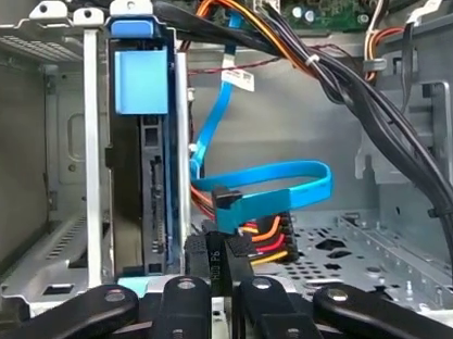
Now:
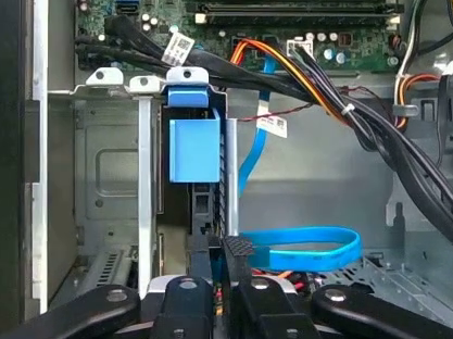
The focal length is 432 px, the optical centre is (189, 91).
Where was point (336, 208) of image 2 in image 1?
hidden
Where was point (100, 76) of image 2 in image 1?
[43, 9]
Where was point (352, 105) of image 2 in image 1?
[317, 56]
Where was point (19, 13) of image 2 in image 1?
out of view
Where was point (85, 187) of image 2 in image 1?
[57, 152]
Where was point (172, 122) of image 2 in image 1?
[117, 53]
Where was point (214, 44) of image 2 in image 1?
[183, 5]
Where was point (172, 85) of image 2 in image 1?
[116, 17]
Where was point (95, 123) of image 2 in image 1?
[67, 88]
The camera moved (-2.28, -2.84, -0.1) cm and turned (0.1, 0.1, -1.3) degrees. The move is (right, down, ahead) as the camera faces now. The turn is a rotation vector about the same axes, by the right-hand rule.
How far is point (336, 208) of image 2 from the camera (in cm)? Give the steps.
Match in image 1: hidden, so can't triangulate
Depth ≈ 33.9 cm
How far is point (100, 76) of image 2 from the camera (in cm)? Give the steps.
Match in image 1: (43, 9)
Lens distortion: small
Corrected for the turn = (43, 9) rotated by (-0.1, -0.1, 1.3) degrees = (44, 6)
Shift in y = 6 − 76 = -70 px
Pixels from centre = 6 − 91 = -85 px
Depth = (focal length × move down − pixels from centre × move ahead) ÷ shift = (432 × (-2.84) − (-85) × (-0.1)) ÷ (-70) = (-1226.88 − 8.5) ÷ (-70) = -1235.38 ÷ (-70) = 17.6 cm
